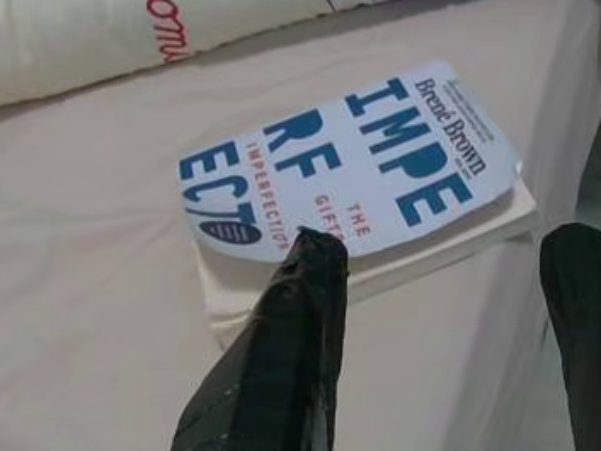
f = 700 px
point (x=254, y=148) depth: 0.48 m
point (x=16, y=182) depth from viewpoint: 0.54 m
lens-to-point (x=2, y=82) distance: 0.54 m
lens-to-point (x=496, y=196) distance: 0.39 m
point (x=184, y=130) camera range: 0.52 m
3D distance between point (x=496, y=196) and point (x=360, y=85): 0.16 m
